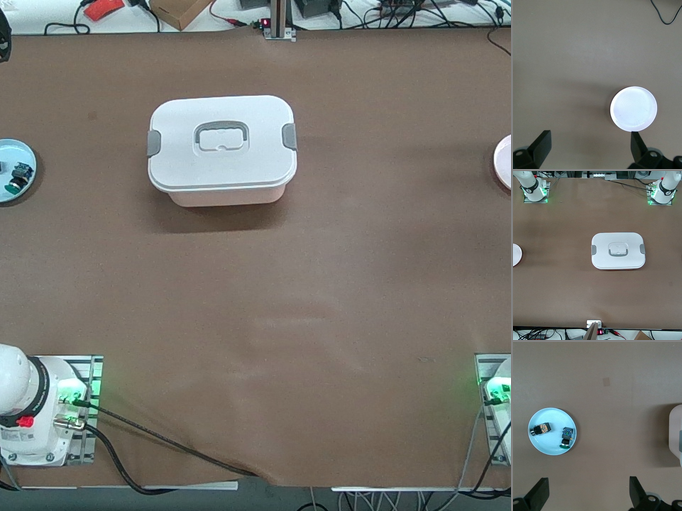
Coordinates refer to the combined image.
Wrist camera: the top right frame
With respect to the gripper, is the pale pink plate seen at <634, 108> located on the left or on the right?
right
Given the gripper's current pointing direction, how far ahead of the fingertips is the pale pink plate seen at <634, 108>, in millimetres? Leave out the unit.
378
